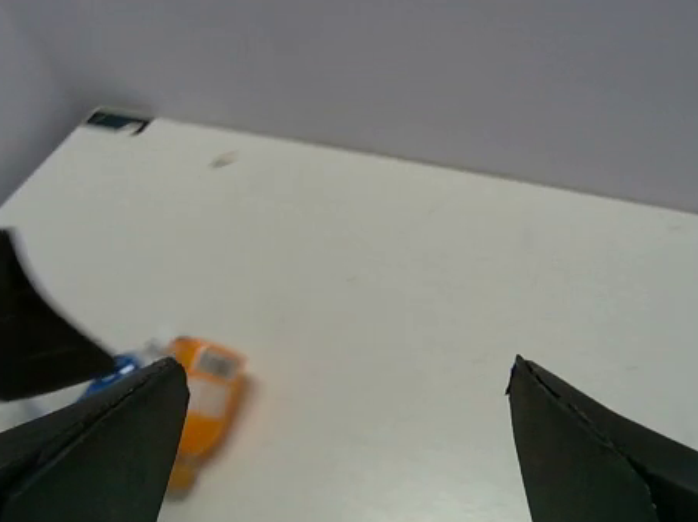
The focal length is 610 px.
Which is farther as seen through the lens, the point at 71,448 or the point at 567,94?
the point at 567,94

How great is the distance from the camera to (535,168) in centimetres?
60.7

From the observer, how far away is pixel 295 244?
642mm

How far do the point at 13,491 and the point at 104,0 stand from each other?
0.758 m

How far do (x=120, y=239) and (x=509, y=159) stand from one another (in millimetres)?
443

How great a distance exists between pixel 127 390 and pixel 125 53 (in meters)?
0.752

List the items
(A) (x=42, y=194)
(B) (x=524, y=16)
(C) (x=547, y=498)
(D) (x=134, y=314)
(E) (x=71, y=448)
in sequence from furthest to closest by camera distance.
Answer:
1. (A) (x=42, y=194)
2. (D) (x=134, y=314)
3. (B) (x=524, y=16)
4. (C) (x=547, y=498)
5. (E) (x=71, y=448)

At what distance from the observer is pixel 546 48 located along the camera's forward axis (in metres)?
0.508

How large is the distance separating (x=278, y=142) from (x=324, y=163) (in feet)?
0.268

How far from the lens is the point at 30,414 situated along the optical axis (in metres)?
0.577

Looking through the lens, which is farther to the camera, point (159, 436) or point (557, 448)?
point (159, 436)

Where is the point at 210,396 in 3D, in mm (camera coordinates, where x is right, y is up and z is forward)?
(-112, -110, 488)

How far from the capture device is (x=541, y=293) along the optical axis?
1.759ft

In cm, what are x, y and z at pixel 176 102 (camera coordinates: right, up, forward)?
(-22.2, 20.4, 80.4)

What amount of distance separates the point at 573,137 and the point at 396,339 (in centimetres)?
24.9

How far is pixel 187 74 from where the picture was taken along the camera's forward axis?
75.4 cm

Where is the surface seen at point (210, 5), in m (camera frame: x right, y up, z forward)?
(-0.143, 0.264, 0.650)

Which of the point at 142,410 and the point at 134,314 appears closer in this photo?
the point at 142,410

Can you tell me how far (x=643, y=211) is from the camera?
0.567 meters

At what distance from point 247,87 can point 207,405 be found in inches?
15.56

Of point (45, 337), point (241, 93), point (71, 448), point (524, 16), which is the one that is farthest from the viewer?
point (241, 93)

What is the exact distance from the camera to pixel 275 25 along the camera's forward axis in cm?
62.9

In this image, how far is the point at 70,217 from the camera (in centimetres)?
75.6
